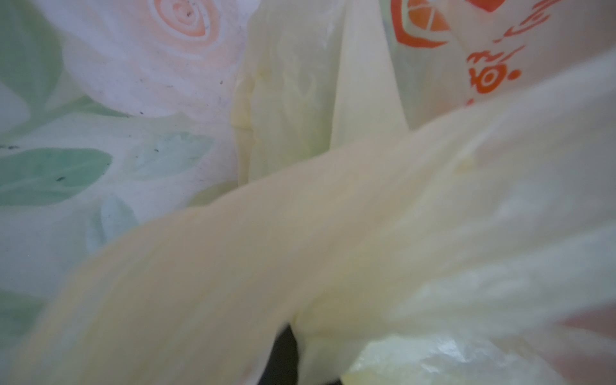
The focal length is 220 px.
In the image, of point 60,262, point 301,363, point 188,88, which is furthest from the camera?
point 188,88

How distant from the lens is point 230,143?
5.14 inches

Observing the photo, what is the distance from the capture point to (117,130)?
106mm

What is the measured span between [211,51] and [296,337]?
0.473 feet

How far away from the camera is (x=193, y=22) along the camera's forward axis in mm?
125

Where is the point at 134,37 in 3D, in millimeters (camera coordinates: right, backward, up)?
(-86, -112, 72)

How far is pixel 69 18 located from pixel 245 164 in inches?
3.96

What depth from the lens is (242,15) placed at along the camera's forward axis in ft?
0.45

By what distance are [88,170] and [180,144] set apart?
0.04 meters

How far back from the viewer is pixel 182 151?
4.68 inches

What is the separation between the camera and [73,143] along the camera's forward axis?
0.10 metres

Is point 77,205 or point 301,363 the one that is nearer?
point 301,363

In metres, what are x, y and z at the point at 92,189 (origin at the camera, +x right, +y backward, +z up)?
(-0.097, -0.101, -0.002)

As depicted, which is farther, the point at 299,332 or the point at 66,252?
the point at 66,252

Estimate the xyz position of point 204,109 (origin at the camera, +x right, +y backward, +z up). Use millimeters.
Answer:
(-56, -125, 41)

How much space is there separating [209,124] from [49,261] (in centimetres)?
9.1

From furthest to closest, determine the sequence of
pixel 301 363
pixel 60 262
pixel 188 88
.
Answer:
pixel 188 88, pixel 60 262, pixel 301 363

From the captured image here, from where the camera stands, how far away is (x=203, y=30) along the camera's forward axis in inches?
5.02

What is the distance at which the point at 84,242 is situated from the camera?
98mm

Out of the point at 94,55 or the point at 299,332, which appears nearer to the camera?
the point at 299,332

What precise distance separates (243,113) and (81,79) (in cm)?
7.5

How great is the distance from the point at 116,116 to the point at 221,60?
0.06 m

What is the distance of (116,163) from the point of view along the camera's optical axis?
0.10 meters
